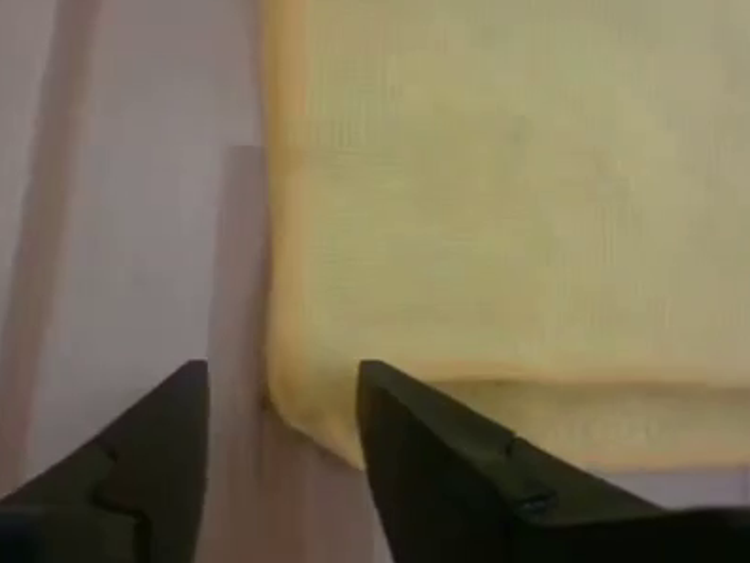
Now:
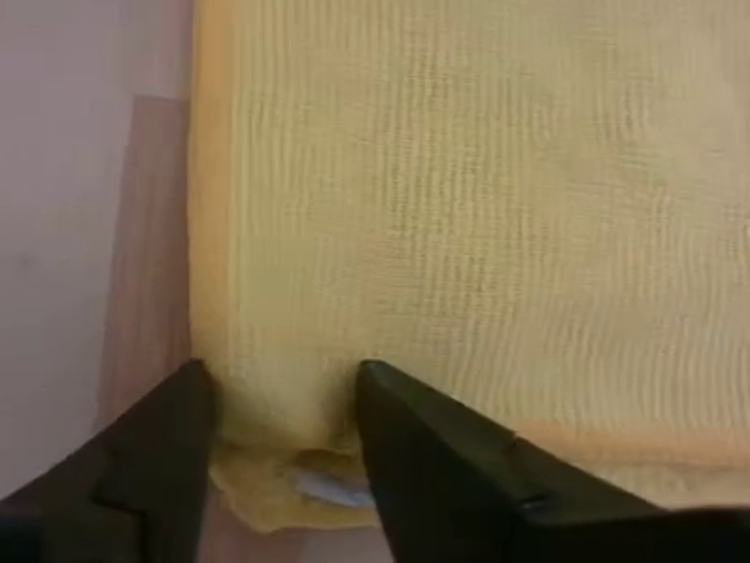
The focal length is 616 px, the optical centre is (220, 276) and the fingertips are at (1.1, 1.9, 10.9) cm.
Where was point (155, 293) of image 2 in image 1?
[252, 296]
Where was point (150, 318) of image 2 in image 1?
[246, 319]
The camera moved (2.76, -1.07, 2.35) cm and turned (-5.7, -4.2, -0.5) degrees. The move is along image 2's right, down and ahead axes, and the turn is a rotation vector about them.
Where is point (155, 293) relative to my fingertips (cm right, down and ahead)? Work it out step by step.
Match in image 1: (252, 296)
Lens distortion: small
Corrected for the turn = (252, 296) rotated by (5.7, 4.2, 0.5) degrees = (298, 235)
Disparity in x = 298 - 155 = 143 px
Pixels from centre = 298 - 220 = 78 px
Depth = (focal length * move right - pixels from centre * move ahead) / disparity = (616 * 2.76 - 78 * 2.35) / 143 = (1700.16 - 183.3) / 143 = 1516.86 / 143 = 10.6 cm
Right of the camera = (x - centre x) * depth / focal length = (155 - 220) * 10.6 / 616 = -1.1 cm
Down from the camera = (y - centre y) * depth / focal length = (293 - 276) * 10.6 / 616 = 0.3 cm
From the fingertips = (right, down, depth) - fingertips = (-1.1, 0.3, 10.6) - (1.1, 1.9, 10.9) = (-2.2, -1.6, -0.3) cm
Between the fingers? maybe
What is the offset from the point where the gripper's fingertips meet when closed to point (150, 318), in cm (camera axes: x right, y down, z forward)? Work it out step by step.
Match in image 1: (246, 319)
Lens distortion: small
Corrected for the turn = (246, 319) rotated by (5.7, 4.2, 0.5) degrees = (291, 258)
Disparity in x = 291 - 150 = 141 px
Pixels from centre = 291 - 220 = 71 px
Depth = (focal length * move right - pixels from centre * move ahead) / disparity = (616 * 2.76 - 71 * 2.35) / 141 = (1700.16 - 166.85) / 141 = 1533.31 / 141 = 10.9 cm
Right of the camera = (x - centre x) * depth / focal length = (150 - 220) * 10.9 / 616 = -1.2 cm
Down from the camera = (y - centre y) * depth / focal length = (318 - 276) * 10.9 / 616 = 0.7 cm
From the fingertips = (right, down, depth) - fingertips = (-1.2, 0.7, 10.9) - (1.1, 1.9, 10.9) = (-2.3, -1.2, 0.0) cm
Between the fingers? maybe
